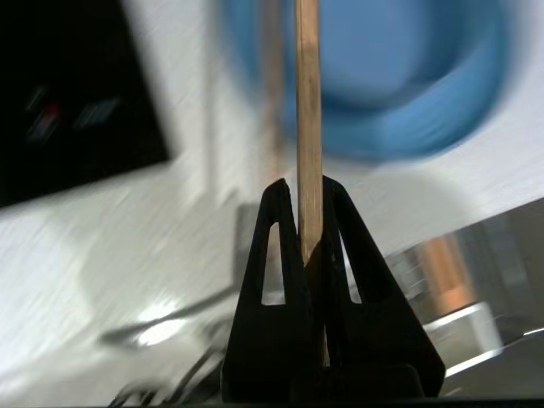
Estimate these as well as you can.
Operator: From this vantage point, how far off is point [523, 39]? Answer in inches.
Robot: 11.9 in
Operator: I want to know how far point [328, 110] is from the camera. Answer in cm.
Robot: 25.6 cm
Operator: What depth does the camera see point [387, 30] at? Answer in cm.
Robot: 27.1 cm
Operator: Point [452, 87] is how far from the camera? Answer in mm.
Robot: 257 mm
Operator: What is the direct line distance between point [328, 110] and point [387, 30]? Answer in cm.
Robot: 8.0 cm
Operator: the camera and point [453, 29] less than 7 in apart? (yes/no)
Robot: no
